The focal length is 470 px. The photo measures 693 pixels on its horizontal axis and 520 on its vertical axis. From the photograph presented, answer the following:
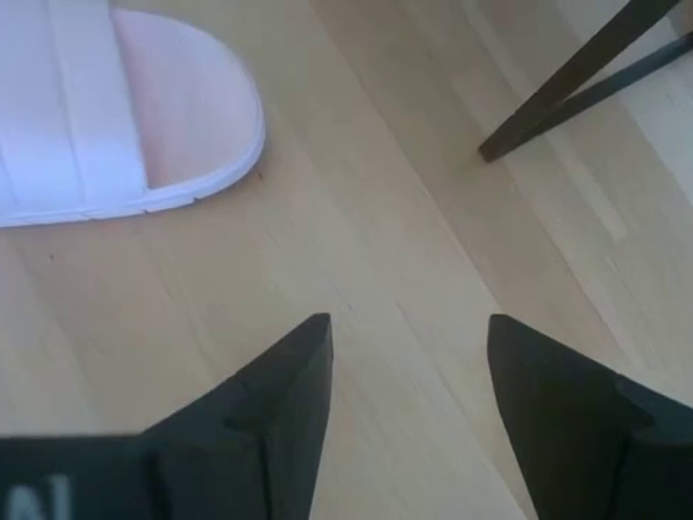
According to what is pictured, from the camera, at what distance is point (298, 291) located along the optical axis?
0.780ft

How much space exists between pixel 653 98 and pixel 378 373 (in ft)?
0.79

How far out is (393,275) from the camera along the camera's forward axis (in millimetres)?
244

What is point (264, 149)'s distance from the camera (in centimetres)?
25.0

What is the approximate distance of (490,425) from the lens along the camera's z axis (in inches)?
9.18

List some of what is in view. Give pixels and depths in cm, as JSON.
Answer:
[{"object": "black shelf leg", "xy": [578, 77], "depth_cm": 17.3}]

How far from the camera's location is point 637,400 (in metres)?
0.06

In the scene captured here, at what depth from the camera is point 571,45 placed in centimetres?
28.2

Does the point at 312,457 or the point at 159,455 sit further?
the point at 312,457

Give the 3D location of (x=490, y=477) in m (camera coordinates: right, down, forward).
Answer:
(0.071, 0.108, 0.228)

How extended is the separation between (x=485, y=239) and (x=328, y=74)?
125 millimetres

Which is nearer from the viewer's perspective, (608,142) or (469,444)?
(469,444)

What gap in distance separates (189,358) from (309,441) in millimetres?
163

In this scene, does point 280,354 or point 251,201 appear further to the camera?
point 251,201

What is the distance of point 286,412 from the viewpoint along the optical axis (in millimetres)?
65

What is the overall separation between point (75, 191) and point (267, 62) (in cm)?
11.8

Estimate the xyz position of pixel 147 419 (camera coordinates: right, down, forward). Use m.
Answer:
(-0.090, 0.073, 0.220)

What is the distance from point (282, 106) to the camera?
25.5cm
